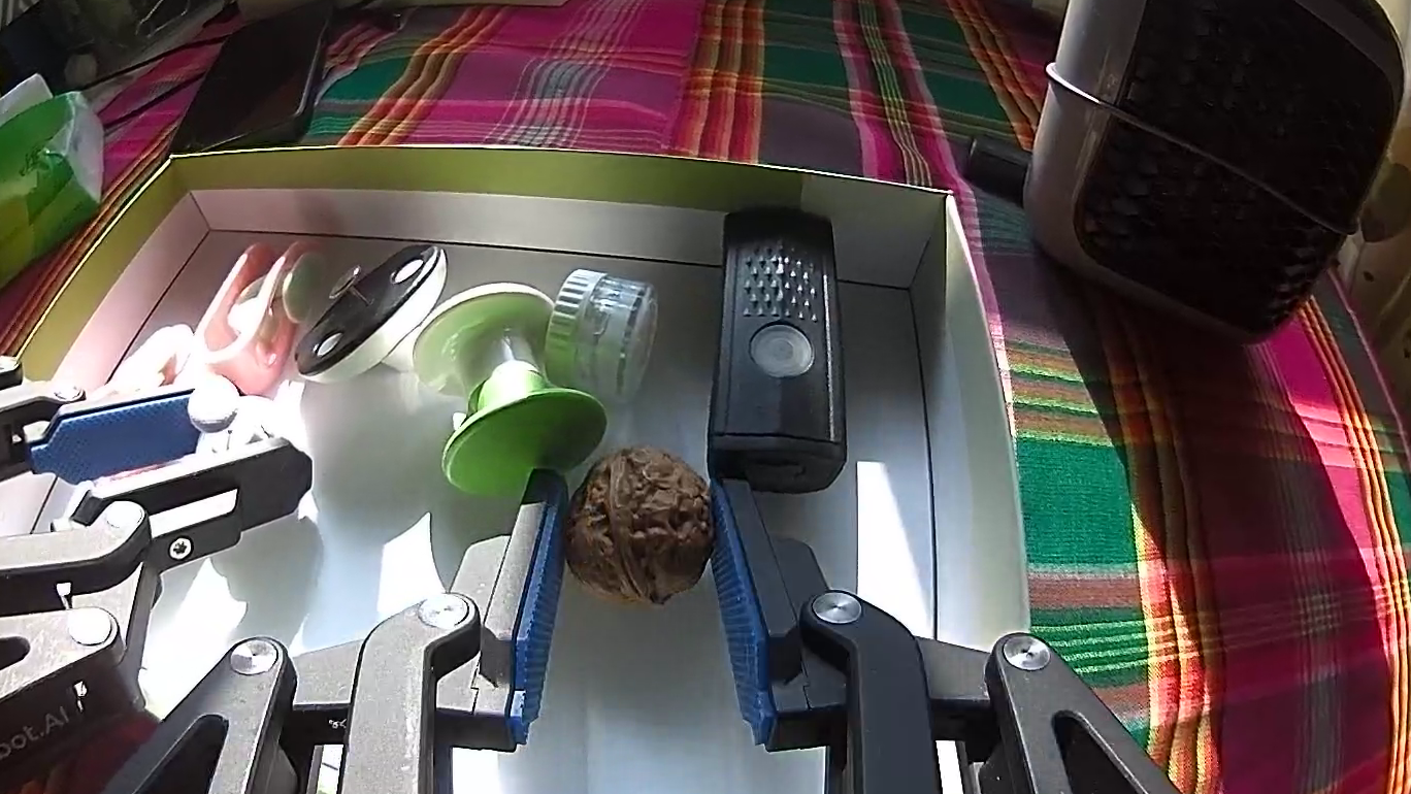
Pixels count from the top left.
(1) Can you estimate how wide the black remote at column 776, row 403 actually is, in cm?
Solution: 2.6 cm
